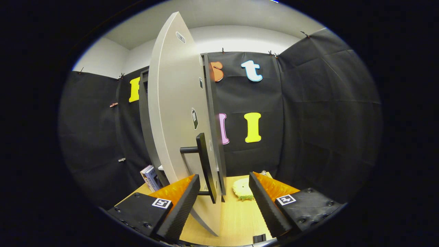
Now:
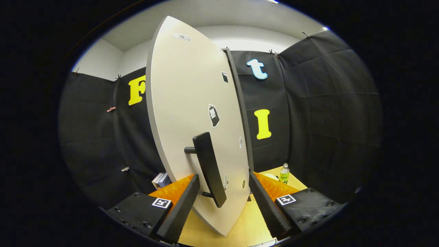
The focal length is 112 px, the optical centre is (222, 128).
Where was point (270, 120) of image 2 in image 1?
[261, 124]
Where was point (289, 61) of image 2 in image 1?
[287, 63]
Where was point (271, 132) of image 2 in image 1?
[261, 137]
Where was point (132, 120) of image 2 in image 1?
[131, 115]
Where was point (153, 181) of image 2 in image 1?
[141, 172]
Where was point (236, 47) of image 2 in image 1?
[232, 48]
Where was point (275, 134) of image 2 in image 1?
[265, 138]
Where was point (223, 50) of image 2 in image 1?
[202, 55]
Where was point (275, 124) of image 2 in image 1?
[266, 128]
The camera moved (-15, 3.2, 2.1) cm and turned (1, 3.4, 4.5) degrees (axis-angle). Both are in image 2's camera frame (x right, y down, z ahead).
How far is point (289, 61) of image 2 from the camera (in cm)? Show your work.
Same point in image 1: (287, 63)
Lens distortion: too large to triangulate
Estimated depth ≈ 76.2 cm
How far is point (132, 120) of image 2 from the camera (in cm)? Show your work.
Same point in image 1: (131, 115)
Lens distortion: too large to triangulate
Estimated depth ≈ 75.2 cm
